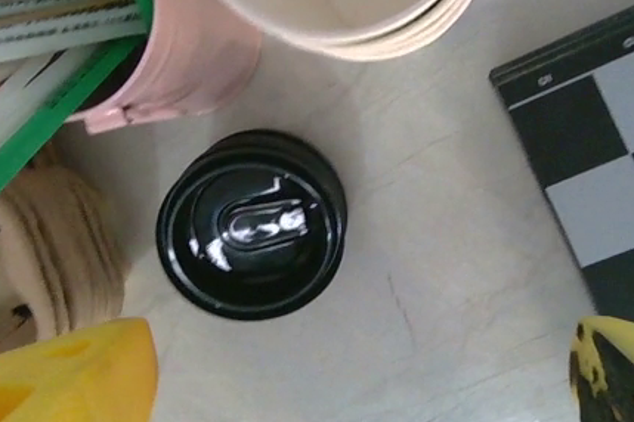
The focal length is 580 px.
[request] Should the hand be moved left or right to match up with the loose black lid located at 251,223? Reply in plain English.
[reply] In this image, the loose black lid located at 251,223 sits on the gripper's left.
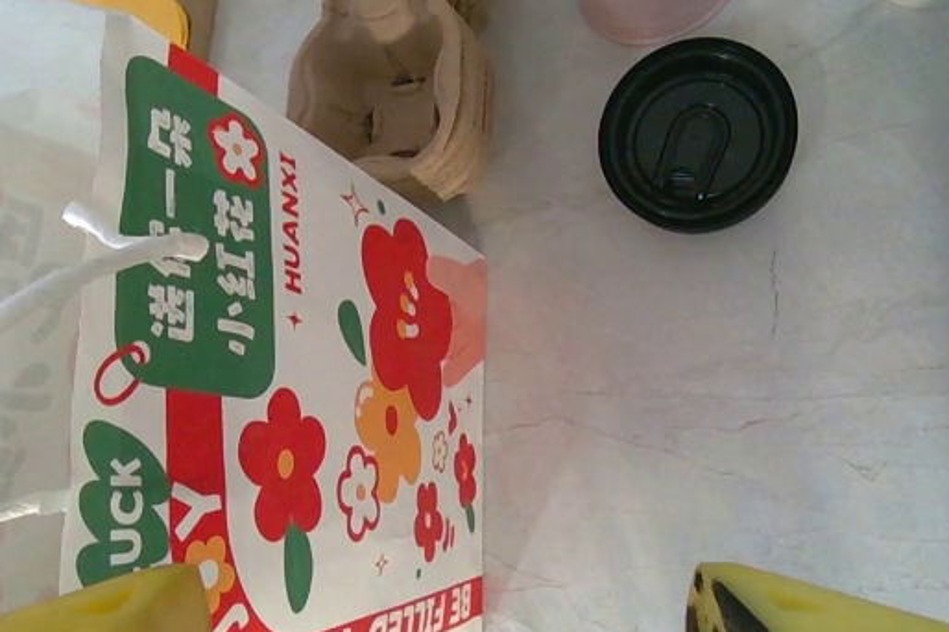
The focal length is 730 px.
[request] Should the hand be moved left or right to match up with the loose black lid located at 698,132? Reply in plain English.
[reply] In this image, the loose black lid located at 698,132 sits on the gripper's right.
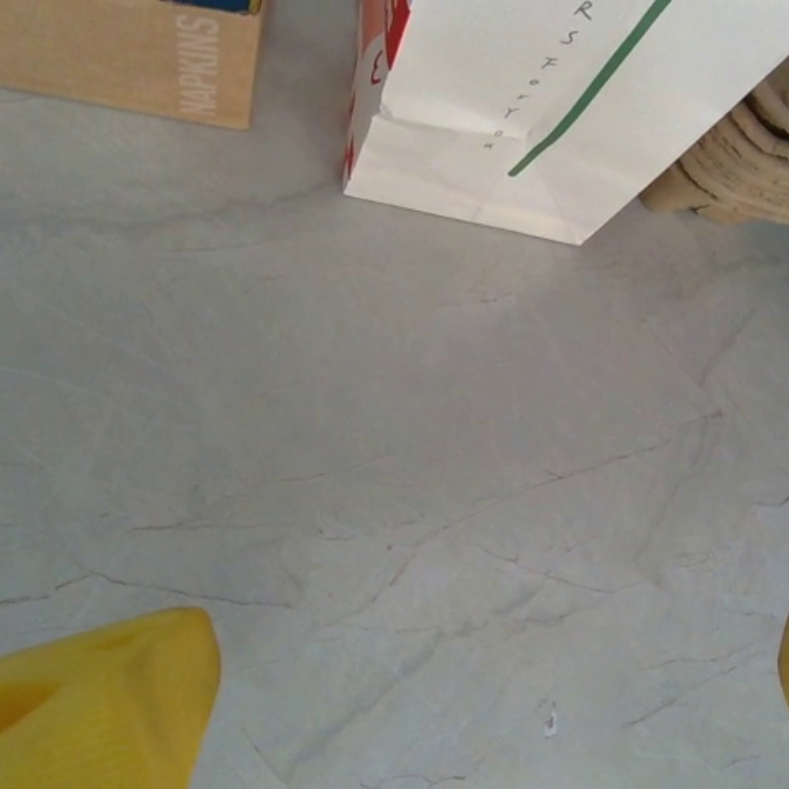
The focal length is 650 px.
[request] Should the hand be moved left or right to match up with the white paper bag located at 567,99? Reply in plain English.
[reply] In this image, the white paper bag located at 567,99 sits on the gripper's right.
